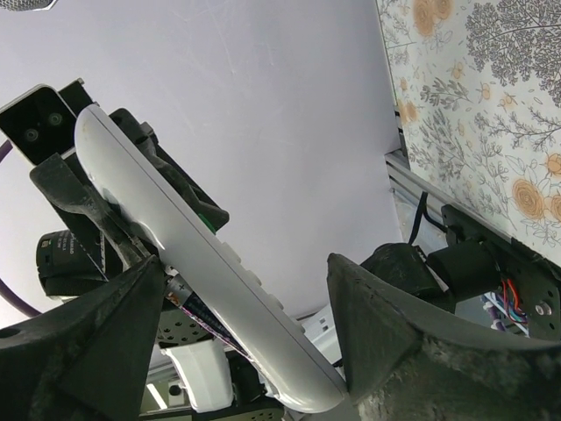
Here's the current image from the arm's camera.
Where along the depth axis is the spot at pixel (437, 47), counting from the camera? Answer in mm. Roughly 418 millimetres.
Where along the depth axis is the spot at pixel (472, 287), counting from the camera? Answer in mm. Roughly 427 millimetres.
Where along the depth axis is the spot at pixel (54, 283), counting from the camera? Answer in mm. Roughly 276 millimetres.
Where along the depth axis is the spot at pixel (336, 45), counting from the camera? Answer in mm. Roughly 633 millimetres.
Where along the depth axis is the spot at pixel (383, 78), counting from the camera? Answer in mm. Roughly 664 millimetres.
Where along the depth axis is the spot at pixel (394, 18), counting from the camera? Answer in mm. Roughly 491 millimetres.
